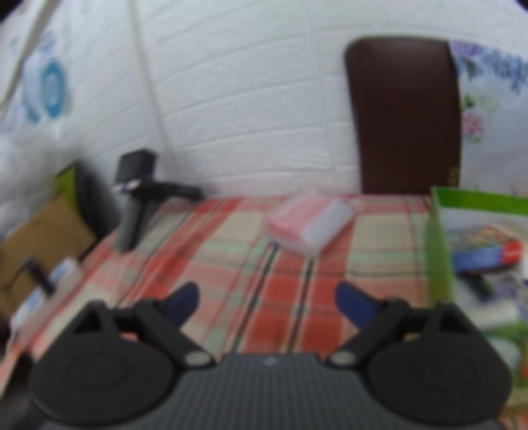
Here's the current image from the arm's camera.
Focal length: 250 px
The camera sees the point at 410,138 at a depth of 30 cm.
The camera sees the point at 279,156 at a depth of 41 cm.
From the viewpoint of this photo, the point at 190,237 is 35 cm away.
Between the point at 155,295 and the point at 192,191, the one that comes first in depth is the point at 155,295.
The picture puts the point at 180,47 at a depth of 33 cm.
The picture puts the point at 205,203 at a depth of 46 cm.
